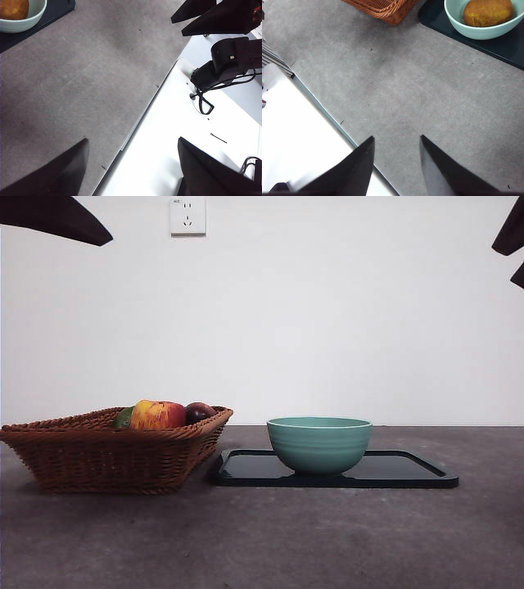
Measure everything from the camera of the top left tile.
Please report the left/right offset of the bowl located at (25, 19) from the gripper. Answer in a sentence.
Measured sideways from the fingers, the position of the bowl located at (25, 19) is 16.7 cm to the left.
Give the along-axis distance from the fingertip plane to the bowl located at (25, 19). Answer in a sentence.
The bowl located at (25, 19) lies ahead of the gripper tips, along the gripper axis, by 20.3 cm.
